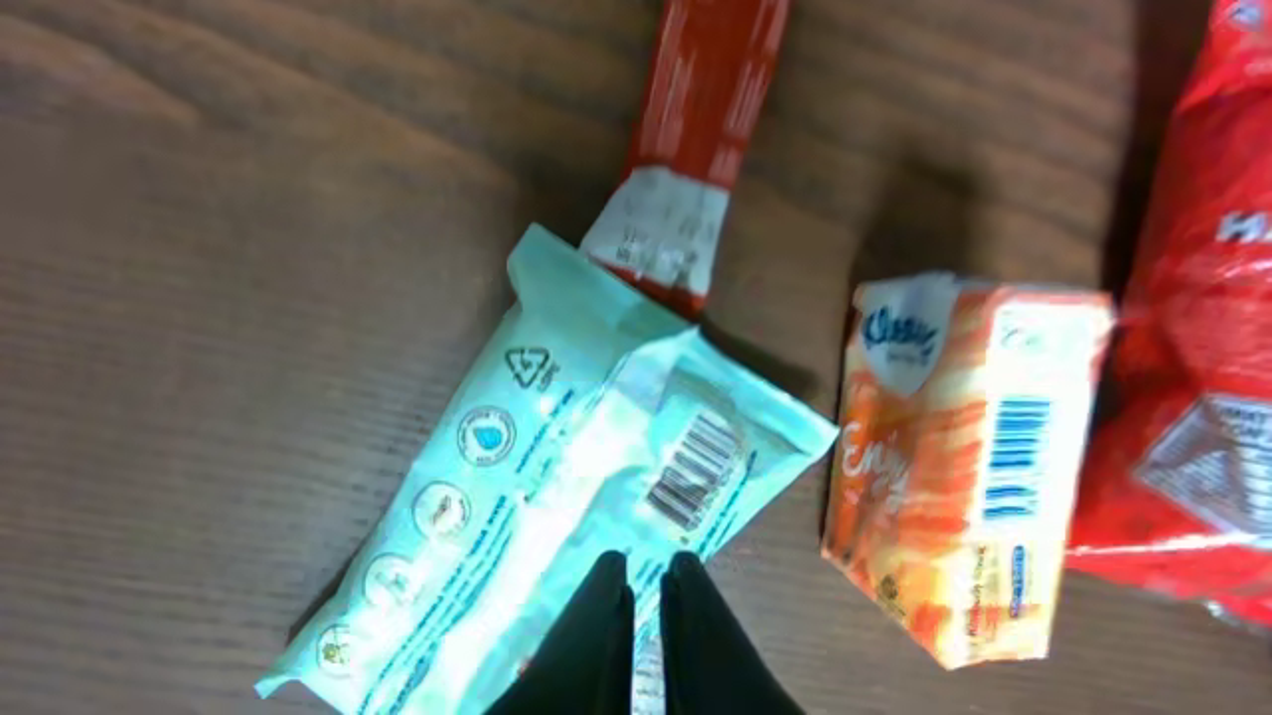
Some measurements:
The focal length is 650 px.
> Looking at the boxy orange tissue pack, how wide is it in centimetres?
Something like 5 cm.
> Please tell me how long the boxy orange tissue pack is. Report lengths in centimetres.
Around 7 cm, longest side.
> If I'm looking through this camera, how far away is the boxy orange tissue pack in centimetres?
The boxy orange tissue pack sits about 12 cm away.
> distance from camera to the crinkled red bag in centimetres?
14 cm from the camera.
